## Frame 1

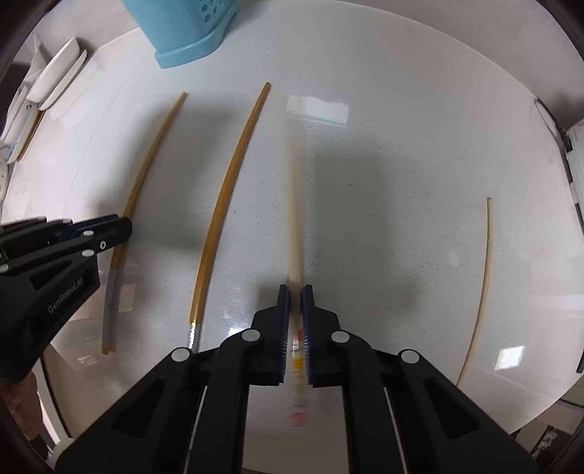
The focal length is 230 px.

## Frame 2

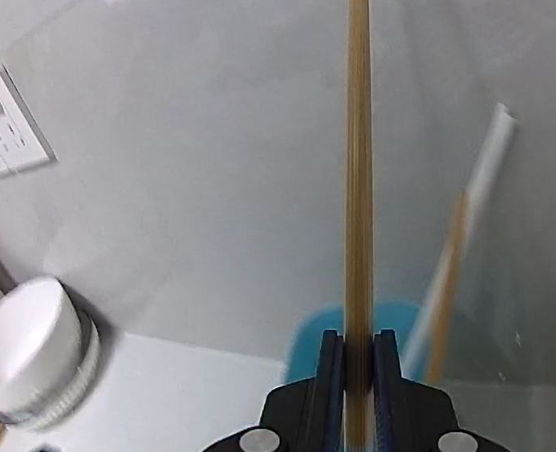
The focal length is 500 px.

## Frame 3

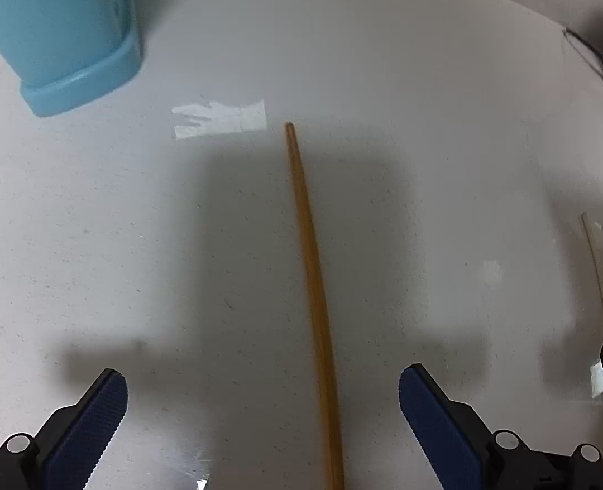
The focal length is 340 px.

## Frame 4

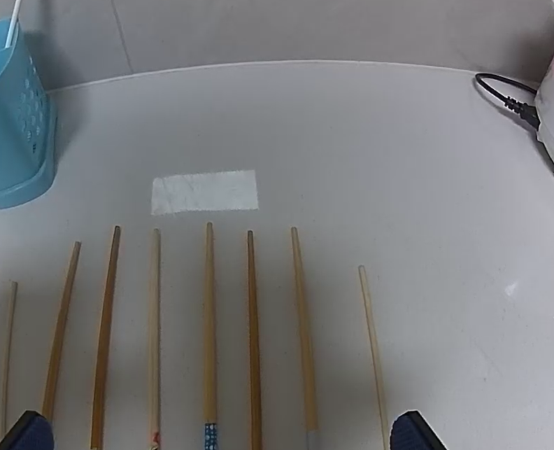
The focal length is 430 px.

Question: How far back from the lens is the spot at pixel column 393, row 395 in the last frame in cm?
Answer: About 27.5 cm from the camera.

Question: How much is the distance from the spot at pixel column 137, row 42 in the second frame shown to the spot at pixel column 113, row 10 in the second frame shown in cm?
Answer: Around 2.4 cm.

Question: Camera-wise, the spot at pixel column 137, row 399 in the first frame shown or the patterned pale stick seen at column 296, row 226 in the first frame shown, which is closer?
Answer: It looks like the spot at pixel column 137, row 399 in the first frame shown is nearer.

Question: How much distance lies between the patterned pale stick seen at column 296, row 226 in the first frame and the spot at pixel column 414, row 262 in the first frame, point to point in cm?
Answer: 7.6 cm

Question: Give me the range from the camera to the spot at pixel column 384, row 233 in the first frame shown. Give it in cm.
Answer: Around 12.9 cm.

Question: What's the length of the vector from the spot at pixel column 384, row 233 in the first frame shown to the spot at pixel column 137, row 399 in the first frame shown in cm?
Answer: I get 14.4 cm.

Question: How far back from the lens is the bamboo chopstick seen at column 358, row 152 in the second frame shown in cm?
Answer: Depth: 12.9 cm.

